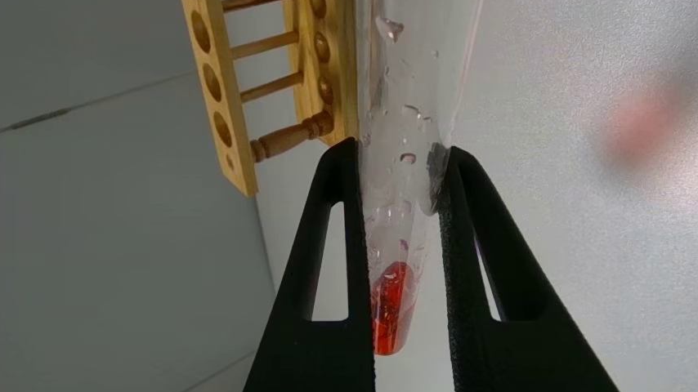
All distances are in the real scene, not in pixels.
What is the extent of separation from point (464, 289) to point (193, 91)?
1.615ft

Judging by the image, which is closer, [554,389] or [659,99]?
[554,389]

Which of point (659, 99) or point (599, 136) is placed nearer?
point (659, 99)

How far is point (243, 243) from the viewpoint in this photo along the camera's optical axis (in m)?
0.66

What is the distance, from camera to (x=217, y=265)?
0.65 m

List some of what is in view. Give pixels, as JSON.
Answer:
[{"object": "tube", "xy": [409, 51]}, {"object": "red liquid", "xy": [390, 307]}]

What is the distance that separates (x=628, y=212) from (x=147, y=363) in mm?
602

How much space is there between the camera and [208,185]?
0.59m

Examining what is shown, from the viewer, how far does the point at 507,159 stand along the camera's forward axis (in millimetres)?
256

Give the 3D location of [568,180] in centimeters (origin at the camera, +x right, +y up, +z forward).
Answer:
(9.6, 0.7, 22.9)

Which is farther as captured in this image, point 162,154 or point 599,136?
point 162,154

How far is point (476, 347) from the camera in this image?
0.253 ft

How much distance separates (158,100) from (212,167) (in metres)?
0.10

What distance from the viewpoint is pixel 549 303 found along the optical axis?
8.2 cm

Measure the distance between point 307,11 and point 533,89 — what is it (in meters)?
0.16

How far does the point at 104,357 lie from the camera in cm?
60.8

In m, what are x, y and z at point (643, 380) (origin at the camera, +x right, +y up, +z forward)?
(0.132, -0.082, 0.236)

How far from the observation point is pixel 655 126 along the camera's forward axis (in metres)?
0.19
